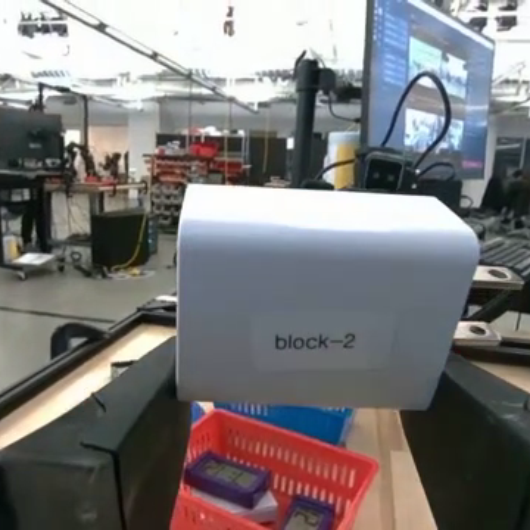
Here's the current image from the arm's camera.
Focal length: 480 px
### width check, the white block vs 57 mm: is it wider
Write 1 for yes and 0 for no.
0

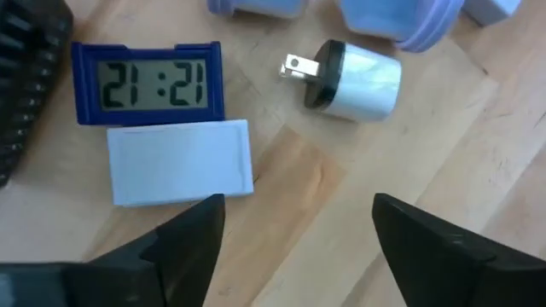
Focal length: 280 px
### width check, the short silver-and-black plug adapter vs 60 mm: is it wider
Write 1 for yes and 0 for no.
0

